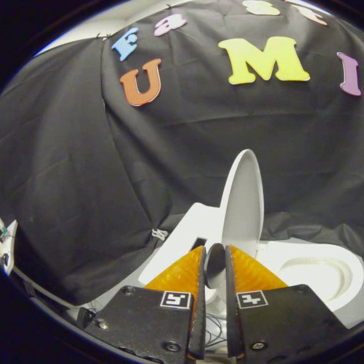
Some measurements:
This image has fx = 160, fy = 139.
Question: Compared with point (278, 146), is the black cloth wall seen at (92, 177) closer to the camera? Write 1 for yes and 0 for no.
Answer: 0

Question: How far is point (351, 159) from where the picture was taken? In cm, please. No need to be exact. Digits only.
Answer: 51

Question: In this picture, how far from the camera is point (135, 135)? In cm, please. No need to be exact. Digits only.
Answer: 106

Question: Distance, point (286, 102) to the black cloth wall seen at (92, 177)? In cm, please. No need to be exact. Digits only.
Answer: 125

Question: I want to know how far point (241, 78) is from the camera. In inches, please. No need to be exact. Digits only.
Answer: 23

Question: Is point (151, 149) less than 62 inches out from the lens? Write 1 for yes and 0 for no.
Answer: 1

